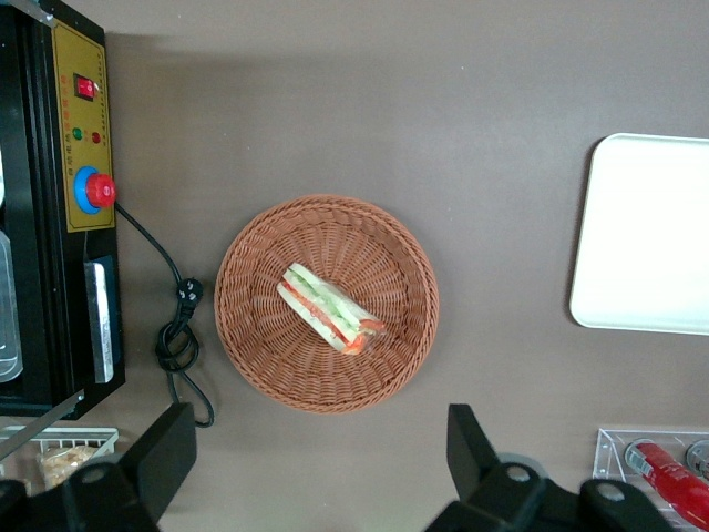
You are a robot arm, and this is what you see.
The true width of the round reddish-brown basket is 0.29 m.
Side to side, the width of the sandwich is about 0.06 m.
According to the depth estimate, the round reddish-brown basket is 0.59 m from the camera.
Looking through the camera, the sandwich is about 0.50 m away.
